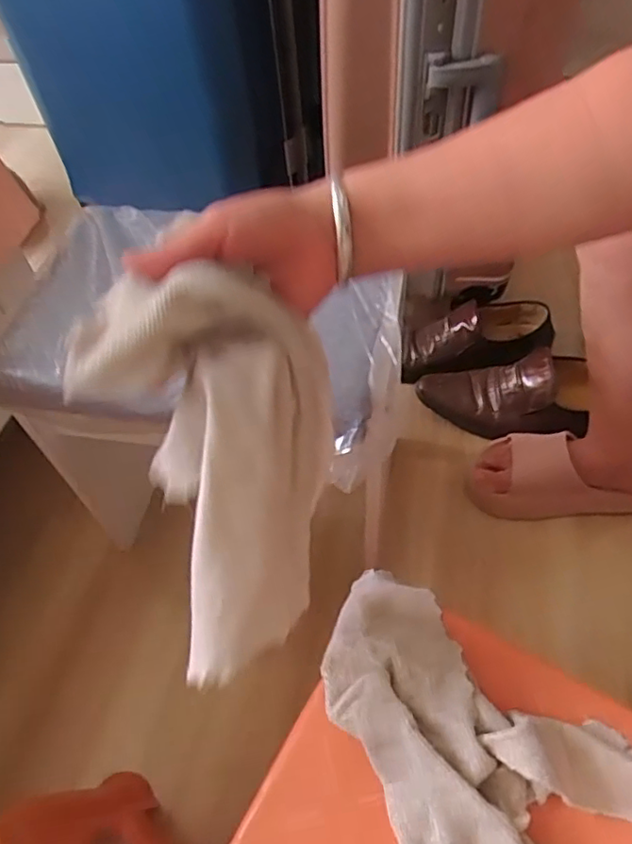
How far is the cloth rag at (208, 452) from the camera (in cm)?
28.8
